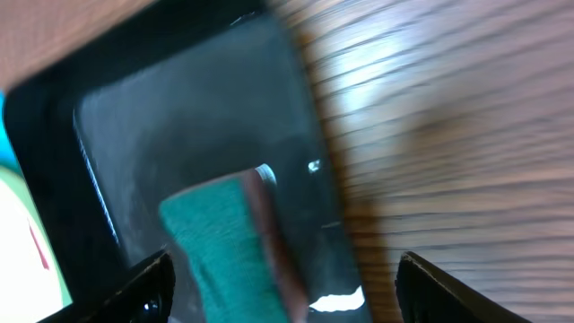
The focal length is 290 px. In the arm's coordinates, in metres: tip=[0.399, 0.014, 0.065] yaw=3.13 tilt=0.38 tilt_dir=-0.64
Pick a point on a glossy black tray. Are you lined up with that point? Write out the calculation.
Glossy black tray: at (172, 107)
Where the gripper would land: (324, 198)
Gap right in the picture: about -0.099 m
Gap up in the picture: about 0.048 m
Picture right, in the arm's axes = (cos(yaw), sin(yaw)) = (cos(3.13), sin(3.13)) = (-1.000, 0.012)
Picture up, in the arm's axes = (-sin(yaw), cos(yaw)) = (-0.012, -1.000)
Move = gap right * picture right + gap up * picture up = -0.099 * (-1.000, 0.012) + 0.048 * (-0.012, -1.000) = (0.098, -0.049) m
New position = tip + move = (0.399, 0.014) + (0.098, -0.049) = (0.497, -0.035) m
Length of the move = sqrt(0.098^2 + (-0.049)^2) = 0.110 m
Lined up (within 0.02 m)? 0.110 >= 0.02, so no
